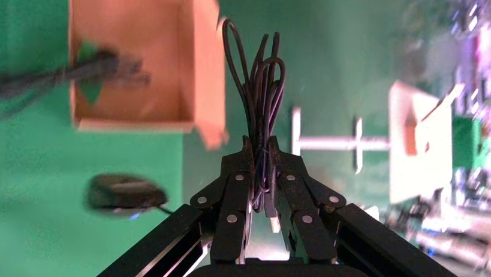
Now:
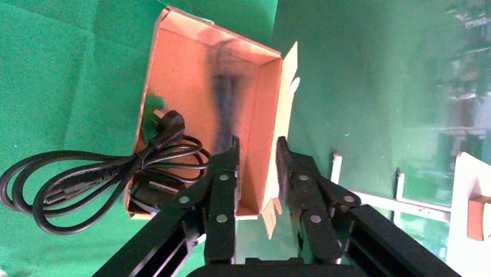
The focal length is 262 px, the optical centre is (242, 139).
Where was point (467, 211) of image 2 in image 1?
[403, 135]
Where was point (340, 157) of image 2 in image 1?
[298, 110]
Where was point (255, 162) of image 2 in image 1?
[186, 86]
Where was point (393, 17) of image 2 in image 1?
out of view
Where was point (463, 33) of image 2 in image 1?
out of view
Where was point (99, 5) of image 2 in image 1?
out of view
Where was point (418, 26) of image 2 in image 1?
out of view
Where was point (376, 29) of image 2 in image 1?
out of view
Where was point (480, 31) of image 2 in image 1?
out of view
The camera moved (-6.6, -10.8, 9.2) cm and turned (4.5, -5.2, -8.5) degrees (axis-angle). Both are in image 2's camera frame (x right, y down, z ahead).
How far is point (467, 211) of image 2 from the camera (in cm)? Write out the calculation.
Match in image 1: (403, 135)
Lens distortion: small
With the camera's turn undone = (403, 135) rotated by (-4.5, 5.2, 8.5) degrees = (436, 183)
Disparity in x = 436 − 467 = -31 px
Pixels from centre = 436 − 242 = 194 px
Depth = (focal length × move right − pixels from centre × move ahead) ÷ disparity = (262 × (-6.6) − 194 × 9.2) ÷ (-31) = (-1729.2 − 1784.8) ÷ (-31) = -3514 ÷ (-31) = 113.4 cm
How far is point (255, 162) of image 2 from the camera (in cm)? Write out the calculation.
Match in image 1: (186, 86)
Lens distortion: small
With the camera's turn undone = (186, 86) rotated by (-4.5, 5.2, 8.5) degrees = (218, 102)
Disparity in y = 102 − 162 = -60 px
Pixels from centre = 102 − 139 = -37 px
Depth = (focal length × move down − pixels from centre × move ahead) ÷ disparity = (262 × (-10.8) − (-37) × 9.2) ÷ (-60) = (-2829.6 − (-340.4)) ÷ (-60) = -2489.2 ÷ (-60) = 41.5 cm
